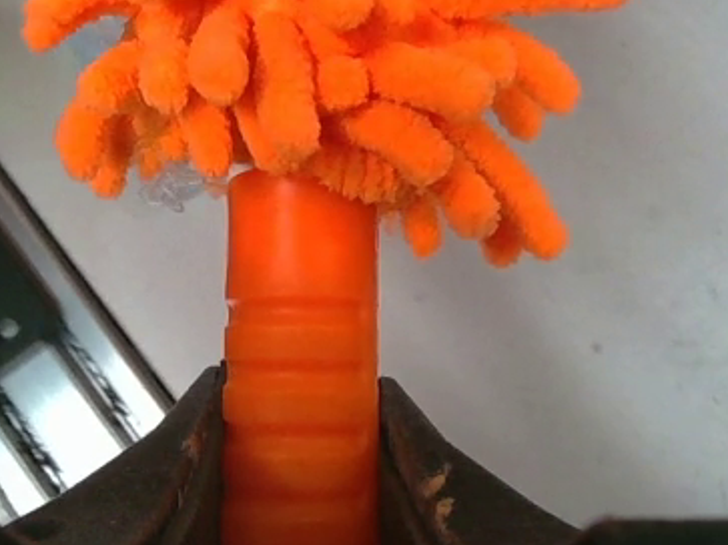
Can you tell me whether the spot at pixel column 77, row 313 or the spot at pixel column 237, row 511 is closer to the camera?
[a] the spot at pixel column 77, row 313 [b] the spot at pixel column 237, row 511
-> b
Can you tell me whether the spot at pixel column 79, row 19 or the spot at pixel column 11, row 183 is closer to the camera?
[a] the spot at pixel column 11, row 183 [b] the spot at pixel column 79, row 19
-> b
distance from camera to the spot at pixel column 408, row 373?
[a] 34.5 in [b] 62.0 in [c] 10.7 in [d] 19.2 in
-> c
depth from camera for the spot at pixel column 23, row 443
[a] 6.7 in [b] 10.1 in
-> b
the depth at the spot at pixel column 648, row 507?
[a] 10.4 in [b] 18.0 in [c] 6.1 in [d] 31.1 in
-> a
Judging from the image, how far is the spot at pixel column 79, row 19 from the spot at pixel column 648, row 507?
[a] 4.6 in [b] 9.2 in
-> b
